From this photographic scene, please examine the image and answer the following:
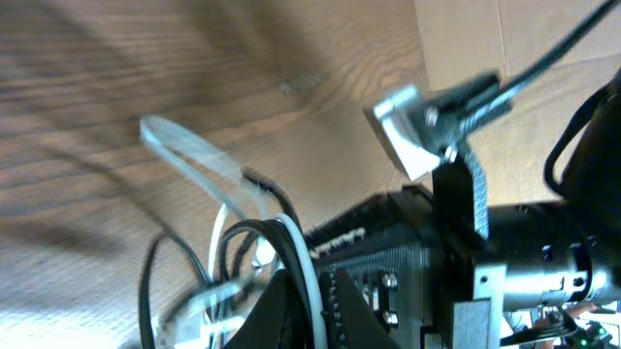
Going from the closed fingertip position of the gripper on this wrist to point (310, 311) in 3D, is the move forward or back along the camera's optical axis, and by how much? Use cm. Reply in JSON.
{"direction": "back", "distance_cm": 1.8}

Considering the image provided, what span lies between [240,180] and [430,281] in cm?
21.9

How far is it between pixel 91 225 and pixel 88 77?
0.102m

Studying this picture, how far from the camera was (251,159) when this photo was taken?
32.8 cm

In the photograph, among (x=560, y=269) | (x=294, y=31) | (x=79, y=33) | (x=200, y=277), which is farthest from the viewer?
(x=294, y=31)

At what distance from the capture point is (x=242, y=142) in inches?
12.59

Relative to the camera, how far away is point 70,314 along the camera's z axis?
0.202 m

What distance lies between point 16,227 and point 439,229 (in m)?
0.238

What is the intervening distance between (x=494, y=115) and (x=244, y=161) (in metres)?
0.238

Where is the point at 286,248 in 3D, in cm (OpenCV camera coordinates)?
(-0.7, 2.1, 8.9)

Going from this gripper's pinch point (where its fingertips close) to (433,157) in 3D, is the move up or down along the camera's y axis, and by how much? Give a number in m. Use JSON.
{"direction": "up", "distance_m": 0.042}

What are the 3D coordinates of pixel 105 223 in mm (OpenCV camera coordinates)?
(-146, 34, 220)

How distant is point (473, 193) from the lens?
140 mm

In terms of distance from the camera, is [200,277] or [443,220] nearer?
[443,220]

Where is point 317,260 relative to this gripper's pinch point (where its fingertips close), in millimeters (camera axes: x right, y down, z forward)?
(3, 9, 62)

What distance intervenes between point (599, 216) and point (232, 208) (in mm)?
266

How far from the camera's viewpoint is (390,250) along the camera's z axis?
0.458 ft

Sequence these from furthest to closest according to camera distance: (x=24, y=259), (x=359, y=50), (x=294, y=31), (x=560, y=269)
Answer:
(x=359, y=50)
(x=294, y=31)
(x=24, y=259)
(x=560, y=269)

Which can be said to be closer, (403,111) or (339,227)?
(403,111)

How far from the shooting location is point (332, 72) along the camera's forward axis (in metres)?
0.454

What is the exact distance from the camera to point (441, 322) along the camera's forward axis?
0.137 m

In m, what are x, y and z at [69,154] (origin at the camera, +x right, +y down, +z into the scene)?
(-0.160, -0.013, 0.206)

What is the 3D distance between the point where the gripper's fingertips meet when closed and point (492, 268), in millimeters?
75

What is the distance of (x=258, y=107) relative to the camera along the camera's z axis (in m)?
0.339

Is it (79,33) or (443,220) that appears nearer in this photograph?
(443,220)

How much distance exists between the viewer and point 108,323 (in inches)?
8.63

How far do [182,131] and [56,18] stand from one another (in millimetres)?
108
